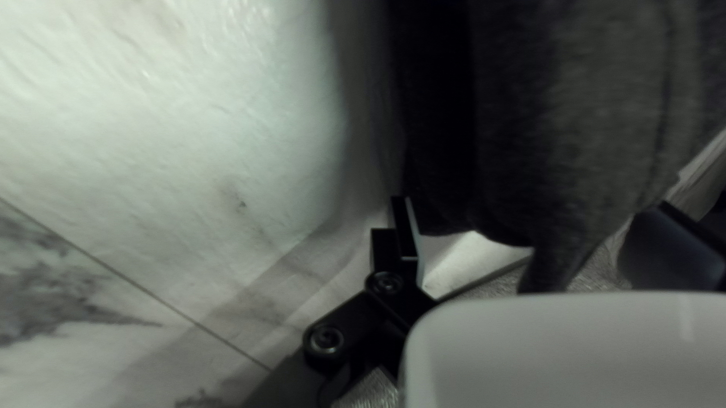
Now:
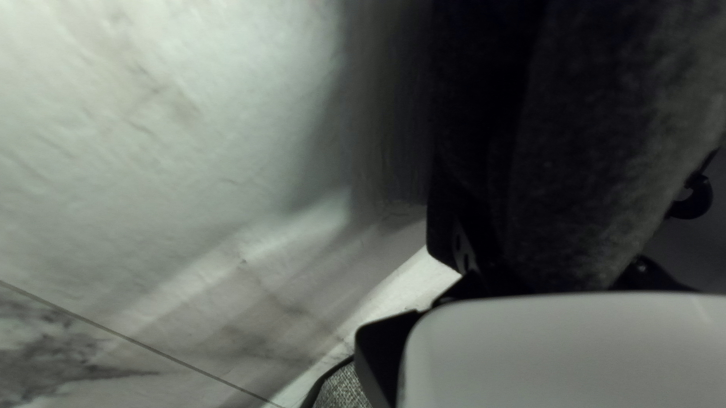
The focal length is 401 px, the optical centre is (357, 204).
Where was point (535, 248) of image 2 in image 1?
on the gripper
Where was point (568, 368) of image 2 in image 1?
on the gripper
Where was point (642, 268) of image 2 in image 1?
on the gripper
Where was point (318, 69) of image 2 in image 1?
out of view
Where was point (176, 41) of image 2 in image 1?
out of view
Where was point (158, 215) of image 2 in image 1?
[149, 138]
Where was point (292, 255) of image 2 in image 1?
[294, 205]
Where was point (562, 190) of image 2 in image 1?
moved
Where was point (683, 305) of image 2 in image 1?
on the gripper
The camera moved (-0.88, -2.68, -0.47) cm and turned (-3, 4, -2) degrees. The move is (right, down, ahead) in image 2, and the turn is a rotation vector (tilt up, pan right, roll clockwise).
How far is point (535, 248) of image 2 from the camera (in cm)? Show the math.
Same point in image 1: it moves with the camera, so can't triangulate
Estimated depth ≈ 9.2 cm
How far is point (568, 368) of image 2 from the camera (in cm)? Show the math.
Same point in image 1: it moves with the camera, so can't triangulate
Estimated depth ≈ 6.5 cm
